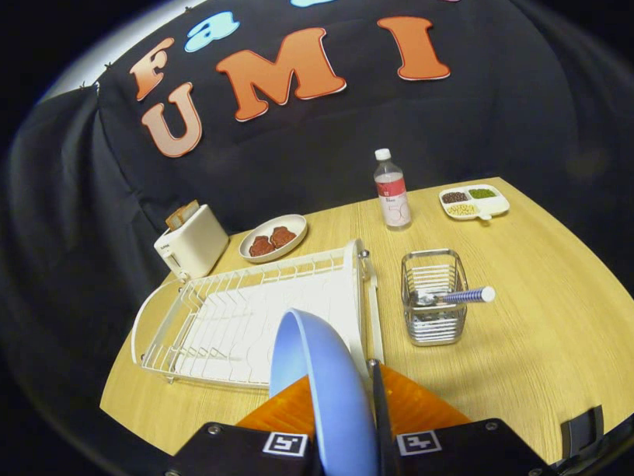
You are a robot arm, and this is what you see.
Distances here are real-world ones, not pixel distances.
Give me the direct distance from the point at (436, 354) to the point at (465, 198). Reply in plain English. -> About 41.9 centimetres apart.
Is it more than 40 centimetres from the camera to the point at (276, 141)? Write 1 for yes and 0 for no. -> 1
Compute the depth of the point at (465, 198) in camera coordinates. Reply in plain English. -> About 50.5 centimetres from the camera.
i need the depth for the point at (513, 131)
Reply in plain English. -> It's about 53.4 centimetres away.
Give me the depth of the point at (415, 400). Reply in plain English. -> I'd say 8.5 centimetres.
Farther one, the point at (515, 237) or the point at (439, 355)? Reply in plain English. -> I think the point at (515, 237).
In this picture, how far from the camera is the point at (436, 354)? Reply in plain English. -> Roughly 25.0 centimetres from the viewpoint.
